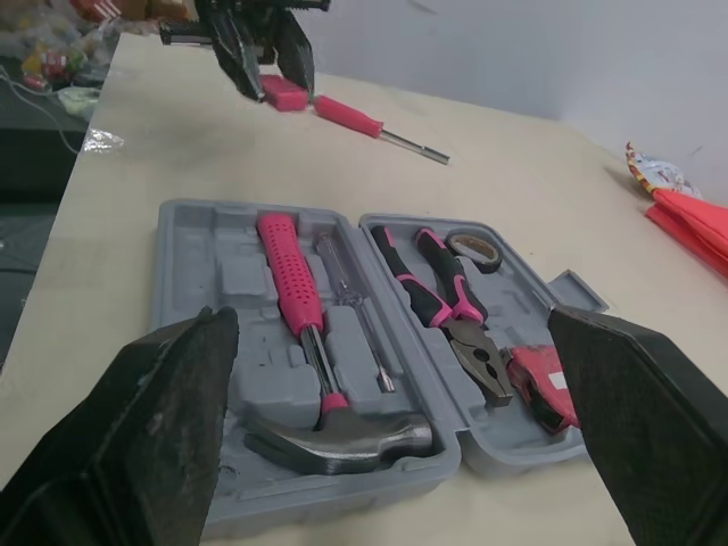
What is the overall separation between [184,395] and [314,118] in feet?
1.623

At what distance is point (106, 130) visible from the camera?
1.207 feet

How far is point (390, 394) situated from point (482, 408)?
0.048 meters

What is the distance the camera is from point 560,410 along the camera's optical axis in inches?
8.55

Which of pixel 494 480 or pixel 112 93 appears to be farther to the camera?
pixel 112 93

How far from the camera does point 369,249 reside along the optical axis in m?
0.294

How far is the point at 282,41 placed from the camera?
0.915 ft

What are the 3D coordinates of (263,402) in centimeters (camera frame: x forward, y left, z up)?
(18.2, 4.2, -5.2)

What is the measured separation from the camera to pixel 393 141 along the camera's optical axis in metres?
0.529

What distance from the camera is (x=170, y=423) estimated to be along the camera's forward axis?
64mm

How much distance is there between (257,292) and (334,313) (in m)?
0.042

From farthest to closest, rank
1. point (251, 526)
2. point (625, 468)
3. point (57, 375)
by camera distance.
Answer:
point (57, 375) → point (251, 526) → point (625, 468)

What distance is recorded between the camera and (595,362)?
8.0 cm

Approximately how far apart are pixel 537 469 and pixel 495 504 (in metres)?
0.031

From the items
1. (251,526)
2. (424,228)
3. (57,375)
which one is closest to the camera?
(251,526)

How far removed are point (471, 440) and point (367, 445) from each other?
4.8 centimetres

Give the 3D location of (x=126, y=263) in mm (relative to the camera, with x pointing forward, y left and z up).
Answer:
(247, 134, 7)

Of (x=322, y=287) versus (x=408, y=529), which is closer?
(x=408, y=529)

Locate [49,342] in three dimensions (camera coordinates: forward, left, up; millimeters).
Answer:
(195, 140, -30)

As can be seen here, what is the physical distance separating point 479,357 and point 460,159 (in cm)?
35.3

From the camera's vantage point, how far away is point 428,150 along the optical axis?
51.8 centimetres

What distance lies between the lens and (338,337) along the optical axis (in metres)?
0.225

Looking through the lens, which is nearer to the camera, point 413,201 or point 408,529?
point 408,529
